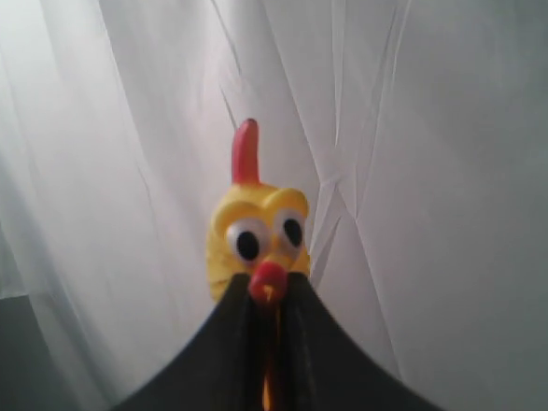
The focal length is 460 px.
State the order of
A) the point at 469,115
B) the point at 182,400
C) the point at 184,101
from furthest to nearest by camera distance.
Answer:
the point at 184,101, the point at 469,115, the point at 182,400

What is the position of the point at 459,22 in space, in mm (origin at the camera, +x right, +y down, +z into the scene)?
(192, -189, 474)

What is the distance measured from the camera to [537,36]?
17.73 inches

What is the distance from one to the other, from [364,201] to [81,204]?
42.4cm

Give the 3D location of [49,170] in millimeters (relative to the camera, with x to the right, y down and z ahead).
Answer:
(-345, -54, 707)

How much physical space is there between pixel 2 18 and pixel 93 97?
219 mm

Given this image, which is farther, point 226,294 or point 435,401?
point 435,401

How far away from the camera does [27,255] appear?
0.770 meters

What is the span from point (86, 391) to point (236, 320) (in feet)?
2.701

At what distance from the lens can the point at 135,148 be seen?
2.097 feet

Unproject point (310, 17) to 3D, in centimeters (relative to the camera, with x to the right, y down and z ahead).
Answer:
(4.2, -21.8, 52.6)

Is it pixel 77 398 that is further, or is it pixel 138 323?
pixel 77 398

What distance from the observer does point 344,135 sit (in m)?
0.528

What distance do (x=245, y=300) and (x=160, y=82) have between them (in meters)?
0.564

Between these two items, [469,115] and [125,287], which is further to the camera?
[125,287]

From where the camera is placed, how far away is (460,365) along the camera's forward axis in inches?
20.36

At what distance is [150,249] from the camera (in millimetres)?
650

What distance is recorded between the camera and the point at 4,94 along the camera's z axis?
723 mm

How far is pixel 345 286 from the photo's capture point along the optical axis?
55.1cm

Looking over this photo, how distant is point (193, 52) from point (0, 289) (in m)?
0.555

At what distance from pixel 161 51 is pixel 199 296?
333mm

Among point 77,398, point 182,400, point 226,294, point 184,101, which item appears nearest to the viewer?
point 182,400

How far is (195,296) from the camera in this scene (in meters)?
0.632
